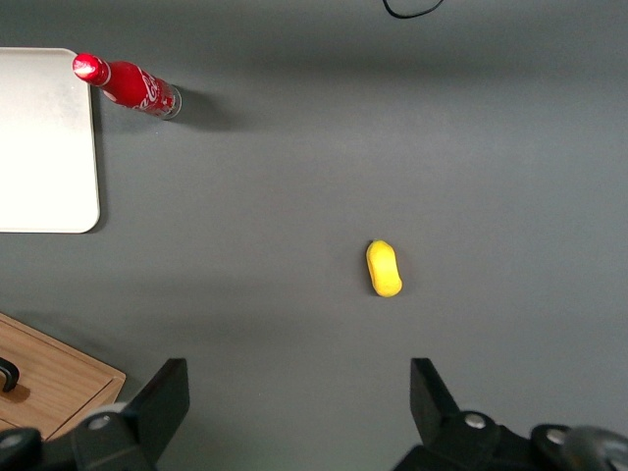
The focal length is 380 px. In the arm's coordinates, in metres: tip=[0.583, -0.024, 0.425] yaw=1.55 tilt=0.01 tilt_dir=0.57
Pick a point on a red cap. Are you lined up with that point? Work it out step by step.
Red cap: pixel (90, 69)
Spot straight below the gripper: (312, 232)
Error right in the picture ~ -0.214 m
Error up in the picture ~ 0.193 m
Picture right, in the arm's axes = (cos(yaw), sin(yaw)) = (cos(1.55), sin(1.55)) = (0.021, 1.000)
Picture up, in the arm's axes = (-sin(yaw), cos(yaw)) = (-1.000, 0.021)
Move = error right * picture right + error up * picture up = -0.214 * (0.021, 1.000) + 0.193 * (-1.000, 0.021) = (-0.197, -0.210) m
New position = tip + move = (0.583, -0.024) + (-0.197, -0.210) = (0.386, -0.234) m
Distance to move = sqrt((-0.197)**2 + (-0.210)**2) = 0.288 m
Lined up (within 0.02 m)? 0.288 >= 0.02, so no
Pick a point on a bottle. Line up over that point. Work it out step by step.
Bottle: pixel (128, 85)
Spot straight below the gripper: (312, 232)
Error right in the picture ~ -0.200 m
Error up in the picture ~ 0.188 m
Picture right, in the arm's axes = (cos(yaw), sin(yaw)) = (cos(1.55), sin(1.55)) = (0.021, 1.000)
Picture up, in the arm's axes = (-sin(yaw), cos(yaw)) = (-1.000, 0.021)
Move = error right * picture right + error up * picture up = -0.200 * (0.021, 1.000) + 0.188 * (-1.000, 0.021) = (-0.192, -0.196) m
New position = tip + move = (0.583, -0.024) + (-0.192, -0.196) = (0.391, -0.220) m
Distance to move = sqrt((-0.192)**2 + (-0.196)**2) = 0.274 m
Lined up before the move (within 0.02 m)? 0.274 >= 0.02, so no
